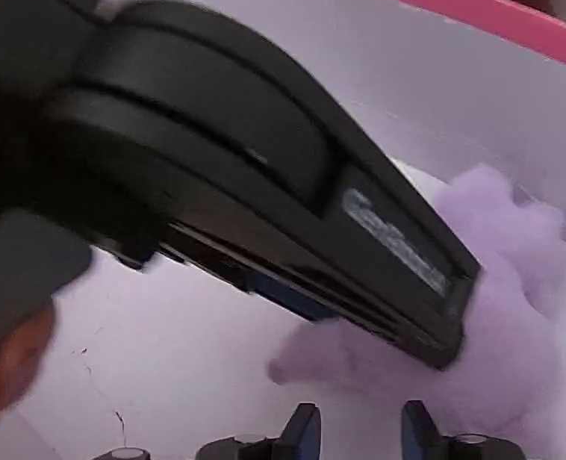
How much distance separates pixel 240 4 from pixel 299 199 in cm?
19.3

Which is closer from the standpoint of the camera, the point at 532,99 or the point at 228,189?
the point at 228,189

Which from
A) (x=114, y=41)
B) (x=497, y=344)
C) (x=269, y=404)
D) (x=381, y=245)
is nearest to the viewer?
(x=114, y=41)

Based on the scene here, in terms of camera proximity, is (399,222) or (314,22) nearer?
(399,222)

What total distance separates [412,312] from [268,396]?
0.424ft

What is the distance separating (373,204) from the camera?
0.078 m

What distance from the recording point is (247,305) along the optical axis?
8.98 inches

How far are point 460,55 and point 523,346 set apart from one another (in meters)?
0.102

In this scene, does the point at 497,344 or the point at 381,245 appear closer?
the point at 381,245

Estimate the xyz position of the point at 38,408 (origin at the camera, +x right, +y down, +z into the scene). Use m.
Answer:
(-0.110, 0.074, 0.220)

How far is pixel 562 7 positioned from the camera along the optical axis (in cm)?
21.8

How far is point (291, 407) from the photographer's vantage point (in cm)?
20.2

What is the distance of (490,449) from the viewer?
82 millimetres

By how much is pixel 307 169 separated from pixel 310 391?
150 mm

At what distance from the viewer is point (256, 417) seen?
20.3 cm

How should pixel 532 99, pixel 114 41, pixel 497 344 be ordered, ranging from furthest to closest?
pixel 532 99
pixel 497 344
pixel 114 41

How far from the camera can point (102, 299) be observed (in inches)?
9.53

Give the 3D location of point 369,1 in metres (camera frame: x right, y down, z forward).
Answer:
(0.029, -0.084, 0.190)

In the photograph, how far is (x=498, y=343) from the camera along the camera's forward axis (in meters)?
0.157

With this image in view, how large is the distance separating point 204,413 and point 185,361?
0.077 ft

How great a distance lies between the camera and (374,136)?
0.253m

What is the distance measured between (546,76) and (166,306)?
0.174 metres

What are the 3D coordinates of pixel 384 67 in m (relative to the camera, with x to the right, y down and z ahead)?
(0.039, -0.065, 0.214)
